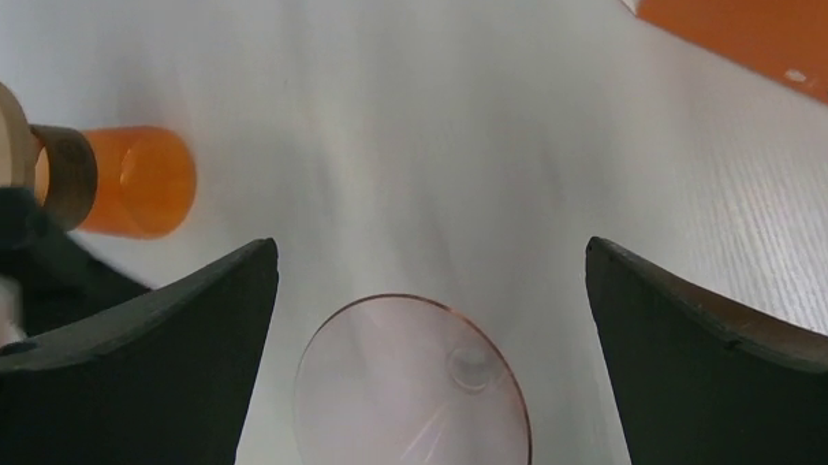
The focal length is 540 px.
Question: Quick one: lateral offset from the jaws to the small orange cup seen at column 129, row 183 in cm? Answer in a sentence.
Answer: The side offset from the fingertips to the small orange cup seen at column 129, row 183 works out to 20.6 centimeters left.

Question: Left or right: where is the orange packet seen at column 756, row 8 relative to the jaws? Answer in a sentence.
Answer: From the hand's current position, the orange packet seen at column 756, row 8 is to the right.

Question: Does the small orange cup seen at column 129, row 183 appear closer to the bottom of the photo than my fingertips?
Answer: No.

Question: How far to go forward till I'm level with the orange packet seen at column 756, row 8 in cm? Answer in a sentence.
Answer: Along where the gripper points, the separation between its tips and the orange packet seen at column 756, row 8 is 11.3 centimeters.

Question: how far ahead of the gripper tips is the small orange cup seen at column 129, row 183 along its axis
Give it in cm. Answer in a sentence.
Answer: The remaining forward travel before the fingers are even with the small orange cup seen at column 129, row 183 is 14.9 centimeters.

